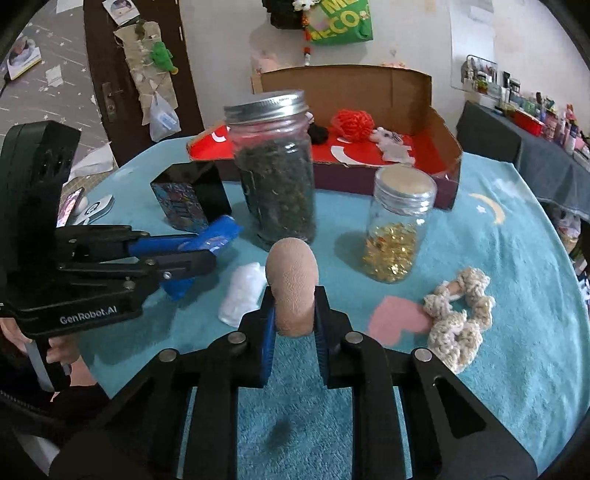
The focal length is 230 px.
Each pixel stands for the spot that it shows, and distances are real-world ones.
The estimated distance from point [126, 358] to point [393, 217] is 22.5 centimetres.
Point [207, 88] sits 137.4 centimetres from the camera.
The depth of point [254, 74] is 116.4 centimetres.
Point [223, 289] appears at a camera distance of 17.5 centimetres.
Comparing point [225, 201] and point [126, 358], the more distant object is point [225, 201].
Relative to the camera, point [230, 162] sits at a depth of 27.6 centimetres.
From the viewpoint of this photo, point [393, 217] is 12.8 centimetres away.
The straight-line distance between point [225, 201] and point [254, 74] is 136.0 centimetres.
